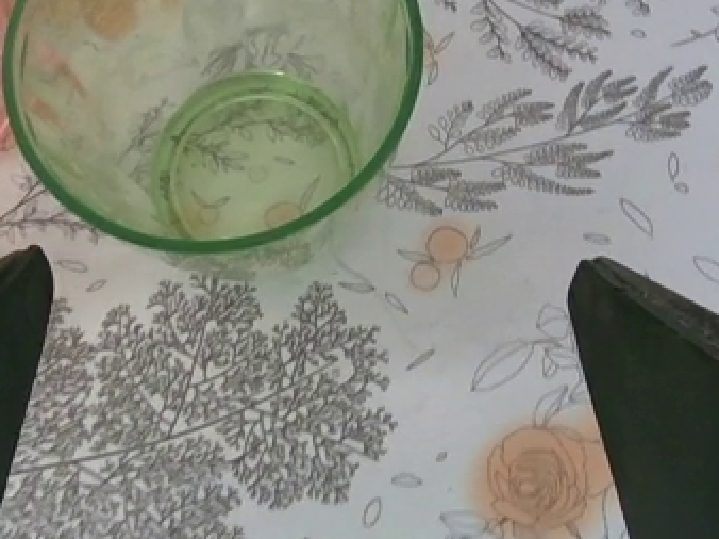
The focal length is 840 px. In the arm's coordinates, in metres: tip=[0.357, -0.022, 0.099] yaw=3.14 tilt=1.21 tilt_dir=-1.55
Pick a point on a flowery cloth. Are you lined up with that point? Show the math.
Flowery cloth: pixel (328, 474)
Where the gripper would land, going straight down: (331, 345)
Gap right in the picture ~ -0.001 m
Gap up in the picture ~ -0.034 m
Picture right, in the arm's axes = (cos(yaw), sin(yaw)) = (cos(3.14), sin(3.14)) = (-1.000, 0.002)
Picture up, in the arm's axes = (-sin(yaw), cos(yaw)) = (-0.002, -1.000)
Move = gap right * picture right + gap up * picture up = -0.001 * (-1.000, 0.002) + (-0.034) * (-0.002, -1.000) = (0.001, 0.034) m
New position = tip + move = (0.357, -0.022) + (0.001, 0.034) = (0.358, 0.012) m
Distance to move = sqrt(0.001**2 + 0.034**2) = 0.034 m
Lined up (within 0.02 m)? 0.034 >= 0.02, so no
